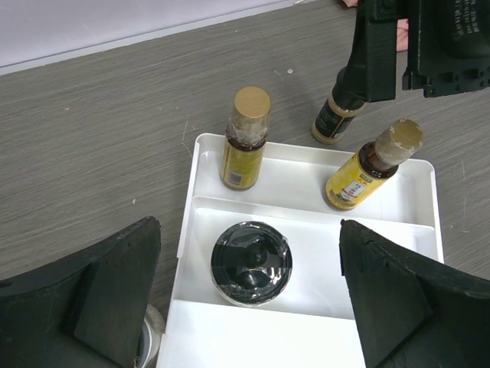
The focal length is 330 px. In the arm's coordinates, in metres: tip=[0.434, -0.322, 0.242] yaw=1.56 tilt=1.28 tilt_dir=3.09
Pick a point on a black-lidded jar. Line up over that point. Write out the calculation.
Black-lidded jar: at (251, 263)
Where the gripper would land: (235, 264)
Error right in the image ≈ 0.011 m
Error up in the image ≈ 0.001 m
Image right, in the arm's axes = (cos(yaw), sin(yaw)) = (cos(1.56), sin(1.56)) = (0.011, 1.000)
Image up, in the arm's axes = (-sin(yaw), cos(yaw)) = (-1.000, 0.011)
Move = error right * image right + error up * image up = 0.011 * (0.011, 1.000) + 0.001 * (-1.000, 0.011) = (-0.001, 0.011) m
Goal = tip + move = (0.434, -0.322) + (-0.001, 0.011) = (0.433, -0.311) m
Length of the move = sqrt((-0.001)^2 + 0.011^2) = 0.011 m
Already lined up (within 0.02 m)? 0.011 < 0.02, so yes
